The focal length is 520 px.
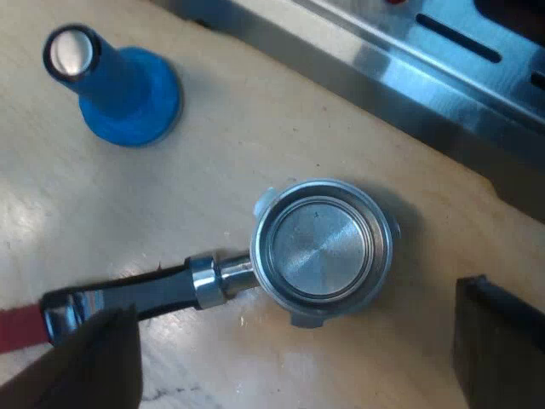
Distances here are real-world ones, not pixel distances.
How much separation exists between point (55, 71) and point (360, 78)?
0.120 meters

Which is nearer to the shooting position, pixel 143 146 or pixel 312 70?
pixel 312 70

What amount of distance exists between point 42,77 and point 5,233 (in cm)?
8.4

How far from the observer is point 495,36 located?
0.199m

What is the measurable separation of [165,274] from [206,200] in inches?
1.77

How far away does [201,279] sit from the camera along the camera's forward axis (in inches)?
9.19

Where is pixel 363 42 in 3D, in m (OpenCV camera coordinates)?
(0.033, -0.068, 0.207)

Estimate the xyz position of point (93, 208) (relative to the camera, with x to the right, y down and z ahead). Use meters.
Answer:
(-0.096, -0.003, 0.268)

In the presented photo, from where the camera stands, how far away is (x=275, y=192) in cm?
26.0

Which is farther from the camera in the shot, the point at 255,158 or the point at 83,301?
the point at 255,158

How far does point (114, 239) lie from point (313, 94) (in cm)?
12.5

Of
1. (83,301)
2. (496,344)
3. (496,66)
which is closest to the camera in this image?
(496,344)

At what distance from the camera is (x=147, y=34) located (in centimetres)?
27.4

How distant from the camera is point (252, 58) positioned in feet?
0.878

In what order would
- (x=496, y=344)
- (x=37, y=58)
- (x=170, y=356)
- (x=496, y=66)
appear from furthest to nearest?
(x=37, y=58), (x=170, y=356), (x=496, y=66), (x=496, y=344)

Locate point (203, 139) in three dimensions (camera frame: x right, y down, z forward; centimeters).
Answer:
(-3.9, -3.8, 26.6)

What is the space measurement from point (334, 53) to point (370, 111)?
43 mm

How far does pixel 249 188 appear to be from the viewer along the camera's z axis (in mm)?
262

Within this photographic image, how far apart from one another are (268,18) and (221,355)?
0.157 metres

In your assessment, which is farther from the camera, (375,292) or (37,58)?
(37,58)

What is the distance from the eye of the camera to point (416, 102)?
0.207m

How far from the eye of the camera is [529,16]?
0.202 m

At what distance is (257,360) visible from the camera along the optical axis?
253mm
